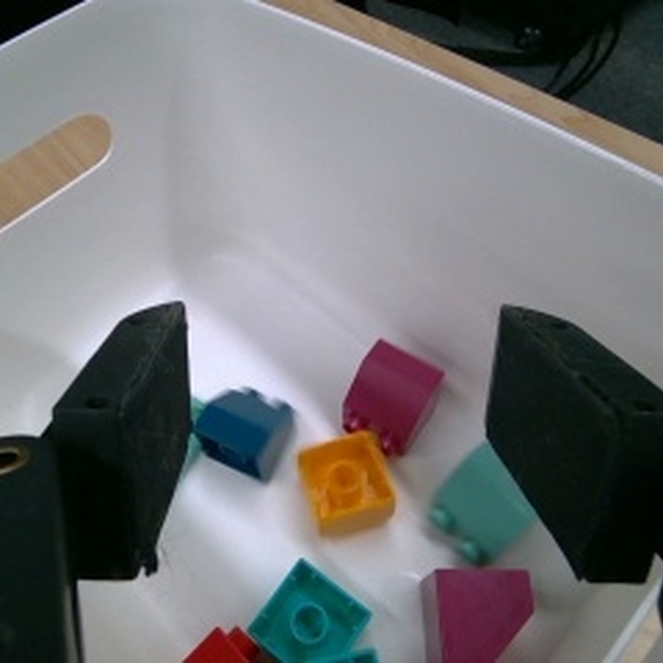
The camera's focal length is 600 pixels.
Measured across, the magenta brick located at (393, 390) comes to 1.3 inches.
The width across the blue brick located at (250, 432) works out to 1.5 inches.
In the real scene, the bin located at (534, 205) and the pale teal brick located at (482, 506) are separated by 4.7 inches, point to point.
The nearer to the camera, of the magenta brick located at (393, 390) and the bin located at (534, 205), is the bin.
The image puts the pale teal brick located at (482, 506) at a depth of 9.1 inches.
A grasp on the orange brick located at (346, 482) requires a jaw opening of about 1.3 inches.
